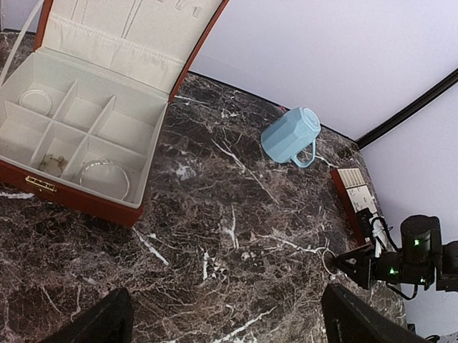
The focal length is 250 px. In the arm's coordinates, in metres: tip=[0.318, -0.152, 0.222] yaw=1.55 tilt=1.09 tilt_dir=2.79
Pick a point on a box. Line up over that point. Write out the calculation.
Box: at (84, 103)
Where the gripper would land: (130, 304)
Offset right in the picture ≈ -0.124 m
Offset up in the picture ≈ 0.259 m
Picture right, in the arm's axes = (cos(yaw), sin(yaw)) = (cos(1.55), sin(1.55)) = (0.021, 1.000)
Picture up, in the arm's axes = (-sin(yaw), cos(yaw)) = (-1.000, 0.021)
Move = offset right · picture right + offset up · picture up = -0.124 · (0.021, 1.000) + 0.259 · (-1.000, 0.021) = (-0.262, -0.119) m
Target = tip + move = (0.318, -0.152) + (-0.262, -0.119) = (0.056, -0.271) m
Distance to move = √((-0.262)² + (-0.119)²) = 0.288 m
Lined up to begin with (within 0.02 m)? 0.288 ≥ 0.02, so no
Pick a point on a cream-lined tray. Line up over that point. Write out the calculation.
Cream-lined tray: at (72, 114)
Where the gripper would land: (130, 304)
Offset right in the picture ≈ -0.134 m
Offset up in the picture ≈ 0.233 m
Picture right, in the arm's axes = (cos(yaw), sin(yaw)) = (cos(1.55), sin(1.55)) = (0.021, 1.000)
Picture up, in the arm's axes = (-sin(yaw), cos(yaw)) = (-1.000, 0.021)
Move = offset right · picture right + offset up · picture up = -0.134 · (0.021, 1.000) + 0.233 · (-1.000, 0.021) = (-0.236, -0.129) m
Target = tip + move = (0.318, -0.152) + (-0.236, -0.129) = (0.082, -0.281) m
Distance to move = √((-0.236)² + (-0.129)²) = 0.269 m
Lined up to begin with (within 0.02 m)? 0.269 ≥ 0.02, so no
